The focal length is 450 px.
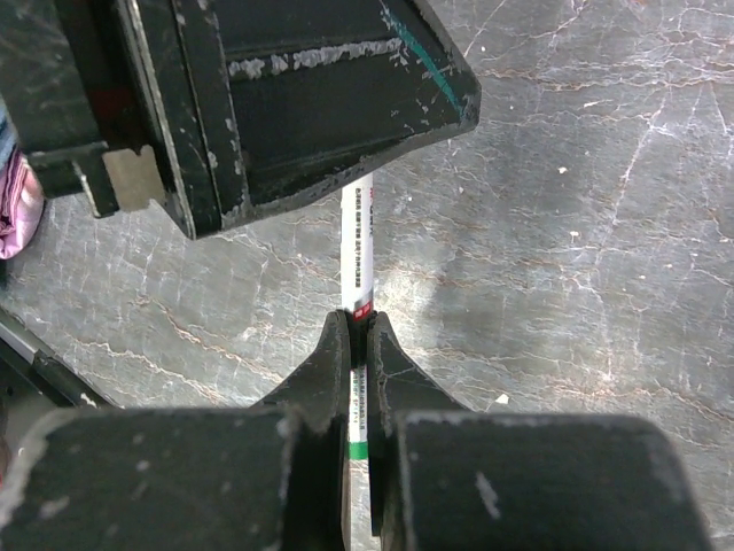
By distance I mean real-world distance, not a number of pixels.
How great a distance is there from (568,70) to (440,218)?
7.7 cm

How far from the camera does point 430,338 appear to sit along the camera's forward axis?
0.645 feet

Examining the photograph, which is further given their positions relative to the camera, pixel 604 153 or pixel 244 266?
pixel 244 266

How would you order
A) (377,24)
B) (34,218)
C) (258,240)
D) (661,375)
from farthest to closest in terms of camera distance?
(34,218) > (258,240) > (661,375) > (377,24)

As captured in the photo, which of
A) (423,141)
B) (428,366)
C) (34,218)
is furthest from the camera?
(34,218)

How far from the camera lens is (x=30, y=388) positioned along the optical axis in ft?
0.901

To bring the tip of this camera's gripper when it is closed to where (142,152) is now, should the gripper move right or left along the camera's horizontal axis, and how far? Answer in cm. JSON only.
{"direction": "left", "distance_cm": 3.1}

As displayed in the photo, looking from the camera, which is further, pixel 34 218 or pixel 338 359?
pixel 34 218

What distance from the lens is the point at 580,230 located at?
0.578 feet

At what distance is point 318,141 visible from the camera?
0.089m

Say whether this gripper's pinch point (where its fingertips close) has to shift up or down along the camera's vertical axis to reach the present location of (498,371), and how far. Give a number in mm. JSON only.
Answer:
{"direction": "down", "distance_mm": 23}

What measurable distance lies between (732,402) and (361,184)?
0.500 feet

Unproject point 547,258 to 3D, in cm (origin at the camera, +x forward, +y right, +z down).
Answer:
(18.0, 7.3, -0.7)

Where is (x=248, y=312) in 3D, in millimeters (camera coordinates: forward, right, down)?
(230, -61, 18)

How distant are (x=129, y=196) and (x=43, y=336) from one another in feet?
0.933

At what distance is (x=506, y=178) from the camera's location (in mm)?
186

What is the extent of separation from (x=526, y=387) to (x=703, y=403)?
6.1 cm

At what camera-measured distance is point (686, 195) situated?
0.537ft

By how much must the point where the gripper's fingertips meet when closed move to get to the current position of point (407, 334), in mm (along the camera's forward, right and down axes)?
(51, 20, 9)

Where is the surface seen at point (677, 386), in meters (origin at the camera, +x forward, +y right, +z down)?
(0.164, 0.115, 0.040)

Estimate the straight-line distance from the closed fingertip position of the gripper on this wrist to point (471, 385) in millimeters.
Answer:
68

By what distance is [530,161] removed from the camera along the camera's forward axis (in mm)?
183

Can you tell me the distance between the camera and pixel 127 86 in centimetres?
8.2

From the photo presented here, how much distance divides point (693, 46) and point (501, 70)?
0.068 meters

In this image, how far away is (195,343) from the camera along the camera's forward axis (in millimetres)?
241

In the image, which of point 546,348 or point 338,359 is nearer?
point 338,359
